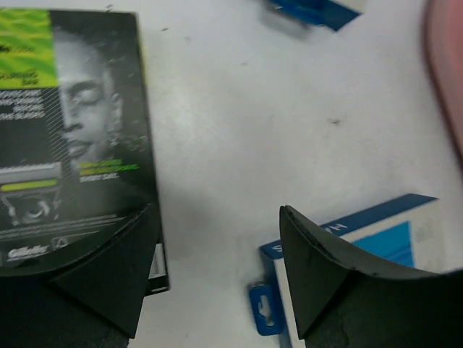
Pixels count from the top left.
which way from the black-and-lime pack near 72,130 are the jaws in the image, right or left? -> right
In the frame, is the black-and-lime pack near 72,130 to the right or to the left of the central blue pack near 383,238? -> left
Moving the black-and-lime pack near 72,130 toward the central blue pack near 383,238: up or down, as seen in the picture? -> down
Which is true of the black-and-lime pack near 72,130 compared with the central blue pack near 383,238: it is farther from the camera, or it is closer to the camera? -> closer
